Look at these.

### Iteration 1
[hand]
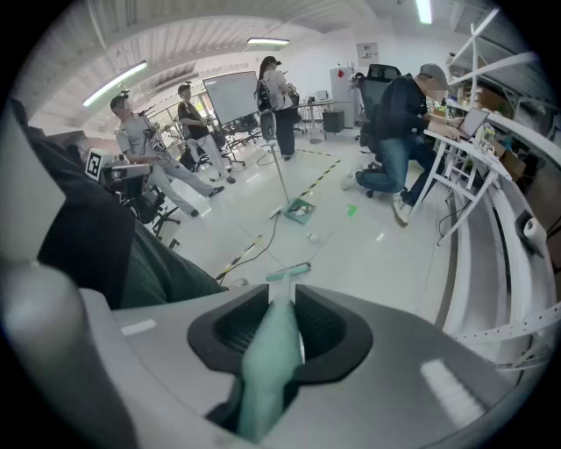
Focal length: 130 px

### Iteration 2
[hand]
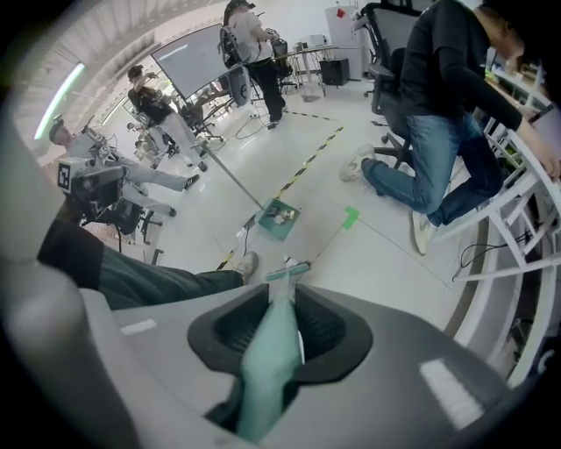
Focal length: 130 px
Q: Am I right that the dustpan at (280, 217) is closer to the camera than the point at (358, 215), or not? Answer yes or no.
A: No
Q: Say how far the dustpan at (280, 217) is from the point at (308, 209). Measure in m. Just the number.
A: 0.21
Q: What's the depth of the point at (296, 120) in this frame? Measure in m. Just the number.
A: 1.43
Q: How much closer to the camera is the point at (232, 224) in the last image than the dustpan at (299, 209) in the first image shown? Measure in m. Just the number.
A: 0.22
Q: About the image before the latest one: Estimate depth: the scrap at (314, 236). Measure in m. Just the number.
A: 1.06
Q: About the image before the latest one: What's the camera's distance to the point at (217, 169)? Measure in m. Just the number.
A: 2.04
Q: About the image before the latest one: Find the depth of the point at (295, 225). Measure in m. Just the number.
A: 1.18
